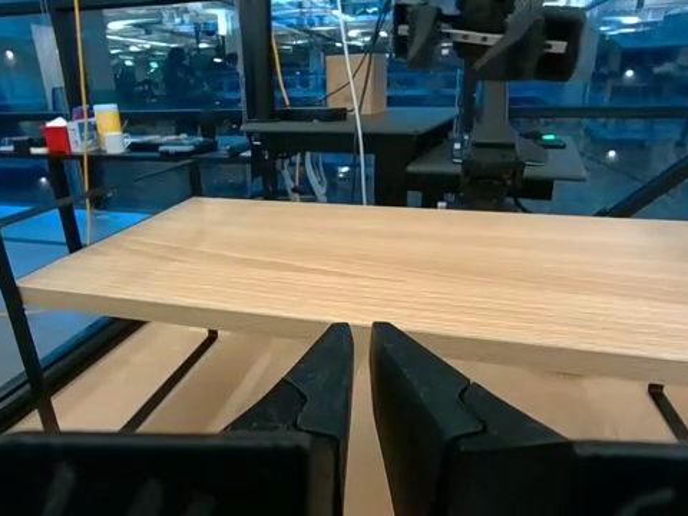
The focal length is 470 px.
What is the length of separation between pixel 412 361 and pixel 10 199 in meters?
4.725

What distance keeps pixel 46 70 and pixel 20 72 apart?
0.238m

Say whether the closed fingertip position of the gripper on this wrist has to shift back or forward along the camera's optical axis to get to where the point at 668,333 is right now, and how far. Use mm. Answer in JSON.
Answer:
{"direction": "forward", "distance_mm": 114}

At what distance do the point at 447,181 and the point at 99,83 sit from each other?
3.418 metres

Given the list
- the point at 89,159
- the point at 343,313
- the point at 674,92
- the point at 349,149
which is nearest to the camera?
the point at 343,313

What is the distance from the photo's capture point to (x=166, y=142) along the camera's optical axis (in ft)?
7.734

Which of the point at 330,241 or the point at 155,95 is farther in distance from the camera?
the point at 155,95

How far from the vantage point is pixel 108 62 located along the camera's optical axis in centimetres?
341.3

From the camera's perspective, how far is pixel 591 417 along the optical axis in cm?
38.2

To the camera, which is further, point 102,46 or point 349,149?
point 102,46

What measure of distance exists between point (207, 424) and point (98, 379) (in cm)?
13.4

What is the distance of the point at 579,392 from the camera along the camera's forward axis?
16.33 inches

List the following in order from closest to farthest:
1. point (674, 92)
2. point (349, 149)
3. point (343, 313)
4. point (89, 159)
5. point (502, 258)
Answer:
point (343, 313) → point (502, 258) → point (349, 149) → point (89, 159) → point (674, 92)

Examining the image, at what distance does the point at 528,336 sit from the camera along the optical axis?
0.719 feet

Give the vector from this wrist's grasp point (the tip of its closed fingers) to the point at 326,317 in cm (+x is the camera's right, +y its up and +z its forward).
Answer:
(-1.4, -1.0, 12.8)

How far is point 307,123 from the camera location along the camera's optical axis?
47.67 inches

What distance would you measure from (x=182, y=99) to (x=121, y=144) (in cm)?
127.3

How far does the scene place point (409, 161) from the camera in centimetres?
110.5

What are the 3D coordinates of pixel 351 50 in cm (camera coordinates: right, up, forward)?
(2.1, 57.9, 130.1)

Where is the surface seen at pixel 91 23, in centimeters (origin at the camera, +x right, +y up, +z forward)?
(-189.2, 175.5, 335.8)

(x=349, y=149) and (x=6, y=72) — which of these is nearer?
(x=349, y=149)

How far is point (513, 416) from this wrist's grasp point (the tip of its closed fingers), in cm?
4.9

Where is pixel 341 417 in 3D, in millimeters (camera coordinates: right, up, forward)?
(0, -22, 63)

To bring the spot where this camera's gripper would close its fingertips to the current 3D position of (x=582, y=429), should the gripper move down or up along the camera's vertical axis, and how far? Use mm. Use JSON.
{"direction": "down", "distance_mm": 114}

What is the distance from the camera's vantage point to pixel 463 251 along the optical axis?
13.11 inches

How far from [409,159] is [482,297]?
0.883 m

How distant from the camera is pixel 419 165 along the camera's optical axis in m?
1.099
